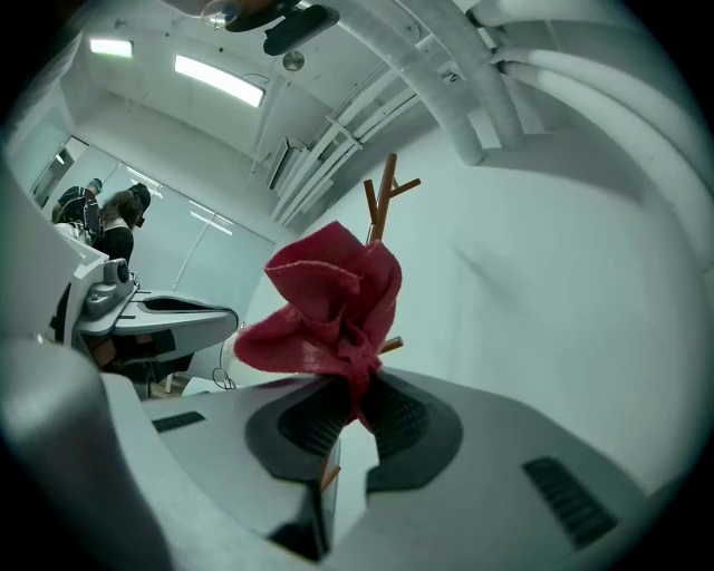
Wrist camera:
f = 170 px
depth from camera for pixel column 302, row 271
8.8cm.
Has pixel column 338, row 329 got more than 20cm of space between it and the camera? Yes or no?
No.
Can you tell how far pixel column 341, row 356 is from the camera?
9.0cm.
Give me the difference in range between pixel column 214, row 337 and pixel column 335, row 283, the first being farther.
2.6cm.
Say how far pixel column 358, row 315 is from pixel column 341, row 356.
2.6cm.
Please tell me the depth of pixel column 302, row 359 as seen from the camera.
8.8cm.
